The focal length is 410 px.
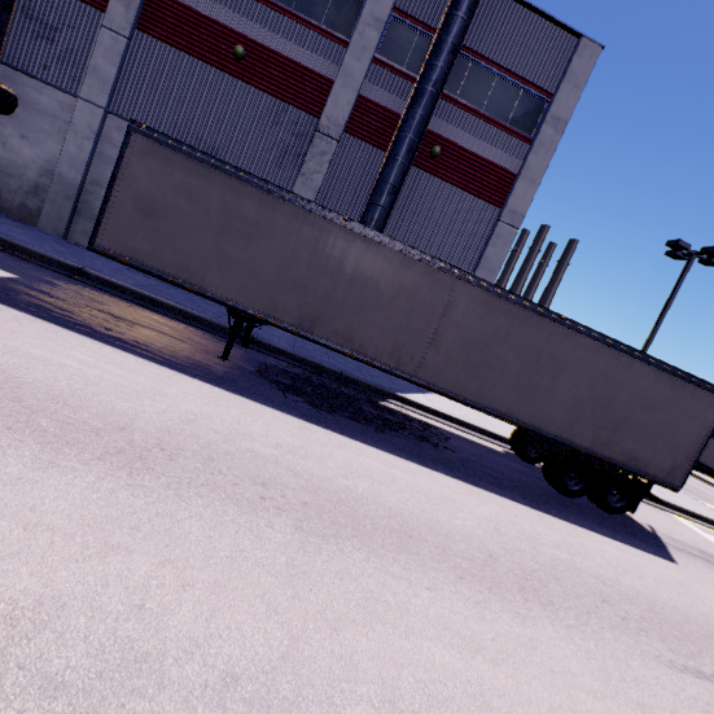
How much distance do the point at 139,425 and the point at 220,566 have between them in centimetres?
244

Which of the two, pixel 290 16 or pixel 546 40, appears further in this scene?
pixel 546 40

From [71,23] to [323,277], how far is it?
567 inches

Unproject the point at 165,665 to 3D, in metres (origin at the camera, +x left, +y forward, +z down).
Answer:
(1.16, 2.52, 1.86)

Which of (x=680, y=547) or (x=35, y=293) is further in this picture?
(x=680, y=547)

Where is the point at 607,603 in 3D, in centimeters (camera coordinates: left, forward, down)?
(-345, 579, 339)

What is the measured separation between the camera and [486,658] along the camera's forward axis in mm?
3743

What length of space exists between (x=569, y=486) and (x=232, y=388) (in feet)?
28.3

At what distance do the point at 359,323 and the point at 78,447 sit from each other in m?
6.24

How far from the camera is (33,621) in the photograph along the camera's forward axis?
2.44m

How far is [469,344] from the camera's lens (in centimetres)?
972

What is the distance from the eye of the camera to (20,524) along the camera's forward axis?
3.04m

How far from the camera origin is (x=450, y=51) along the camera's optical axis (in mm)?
13945

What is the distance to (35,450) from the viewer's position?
3881 mm

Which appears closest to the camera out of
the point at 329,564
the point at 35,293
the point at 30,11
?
the point at 329,564

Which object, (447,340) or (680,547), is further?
(680,547)

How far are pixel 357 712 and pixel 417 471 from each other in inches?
203

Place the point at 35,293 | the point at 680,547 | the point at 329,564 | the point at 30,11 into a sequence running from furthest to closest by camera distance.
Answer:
1. the point at 30,11
2. the point at 680,547
3. the point at 35,293
4. the point at 329,564

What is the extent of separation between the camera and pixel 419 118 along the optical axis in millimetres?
14211

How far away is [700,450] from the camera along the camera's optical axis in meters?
10.6

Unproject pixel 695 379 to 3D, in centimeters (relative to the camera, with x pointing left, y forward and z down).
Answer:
(-835, 1031, 54)

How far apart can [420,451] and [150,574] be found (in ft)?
21.8

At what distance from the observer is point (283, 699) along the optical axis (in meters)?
2.63
